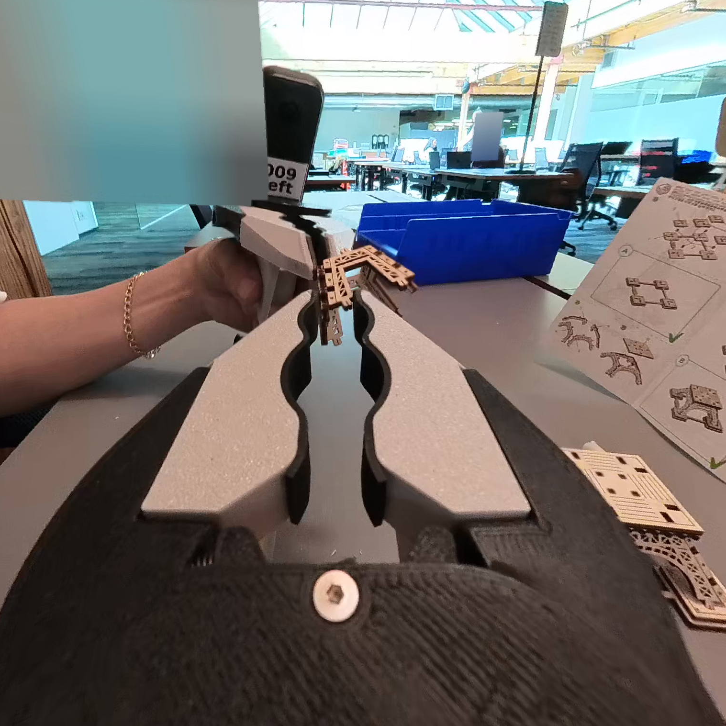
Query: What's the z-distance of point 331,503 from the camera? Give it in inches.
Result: 9.1 in
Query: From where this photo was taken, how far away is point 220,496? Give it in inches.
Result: 2.6 in
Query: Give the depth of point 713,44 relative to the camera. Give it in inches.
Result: 187.3 in
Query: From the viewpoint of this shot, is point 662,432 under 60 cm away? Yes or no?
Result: yes
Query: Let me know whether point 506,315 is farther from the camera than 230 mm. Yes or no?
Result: yes
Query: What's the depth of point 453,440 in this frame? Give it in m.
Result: 0.079 m
